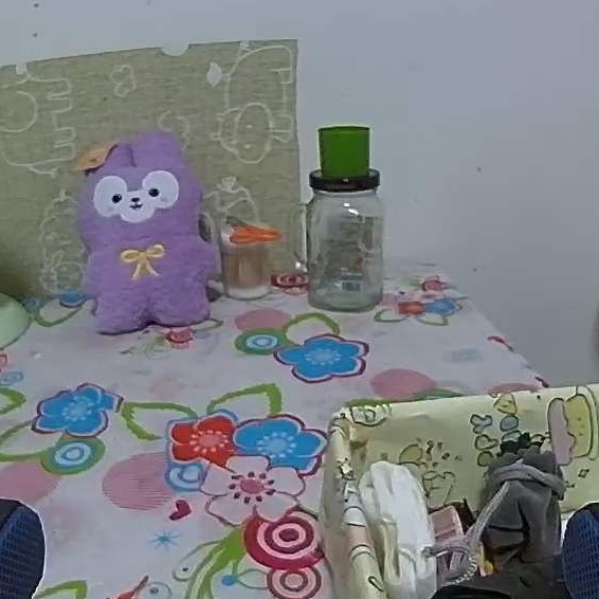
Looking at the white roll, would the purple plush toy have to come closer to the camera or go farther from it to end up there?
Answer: Closer.
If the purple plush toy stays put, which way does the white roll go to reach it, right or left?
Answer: Left.
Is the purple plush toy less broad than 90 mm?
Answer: No.
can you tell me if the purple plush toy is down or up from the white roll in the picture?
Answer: Up.
